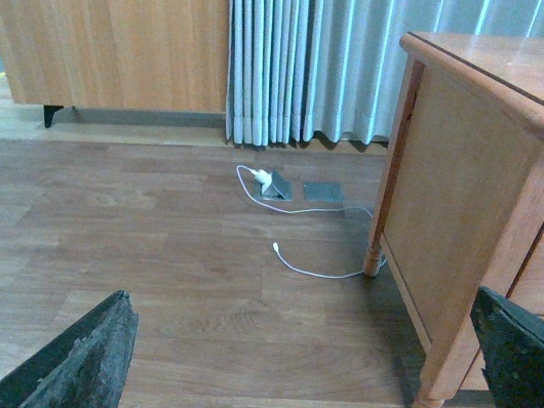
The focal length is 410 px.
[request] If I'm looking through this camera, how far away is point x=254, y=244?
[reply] 105.8 cm
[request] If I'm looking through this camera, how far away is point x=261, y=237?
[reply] 108.8 cm
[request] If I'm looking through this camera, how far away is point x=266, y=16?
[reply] 136.7 cm
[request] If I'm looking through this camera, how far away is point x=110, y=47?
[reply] 150.2 cm
